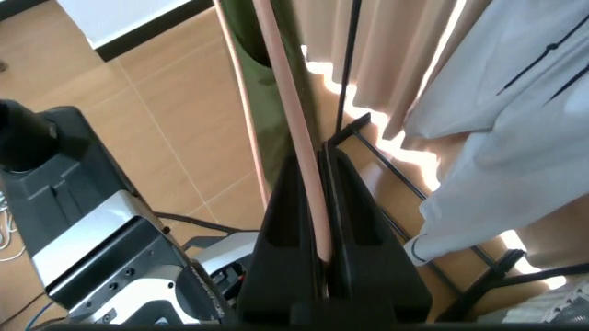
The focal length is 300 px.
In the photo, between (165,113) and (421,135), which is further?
(165,113)

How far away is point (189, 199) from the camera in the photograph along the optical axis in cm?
124.1

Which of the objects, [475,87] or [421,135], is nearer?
[475,87]

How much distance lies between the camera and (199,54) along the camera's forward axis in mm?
1554

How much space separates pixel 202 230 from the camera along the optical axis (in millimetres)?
1179

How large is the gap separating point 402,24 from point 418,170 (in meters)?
0.576

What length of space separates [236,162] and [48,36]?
142.0cm

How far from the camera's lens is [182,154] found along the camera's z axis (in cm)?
132.5

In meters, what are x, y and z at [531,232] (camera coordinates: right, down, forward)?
(0.761, 0.206, 0.965)

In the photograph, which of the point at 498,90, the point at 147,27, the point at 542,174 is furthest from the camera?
the point at 147,27

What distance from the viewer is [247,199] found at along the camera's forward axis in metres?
1.219

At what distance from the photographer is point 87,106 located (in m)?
1.470

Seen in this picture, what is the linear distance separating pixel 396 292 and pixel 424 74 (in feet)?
3.311

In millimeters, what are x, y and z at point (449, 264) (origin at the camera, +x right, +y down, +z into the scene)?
(560, 348, 1086)

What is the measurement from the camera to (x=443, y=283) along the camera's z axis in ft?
3.503

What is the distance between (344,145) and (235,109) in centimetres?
53.0

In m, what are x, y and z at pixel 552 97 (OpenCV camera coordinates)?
(0.363, -0.101, 0.422)

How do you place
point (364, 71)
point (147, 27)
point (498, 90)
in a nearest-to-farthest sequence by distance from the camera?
1. point (498, 90)
2. point (364, 71)
3. point (147, 27)

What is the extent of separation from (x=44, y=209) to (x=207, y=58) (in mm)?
1301

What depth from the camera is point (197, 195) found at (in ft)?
4.079

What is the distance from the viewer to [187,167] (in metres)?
1.299

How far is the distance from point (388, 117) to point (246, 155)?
0.628 m

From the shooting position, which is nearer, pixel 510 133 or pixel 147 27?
pixel 510 133
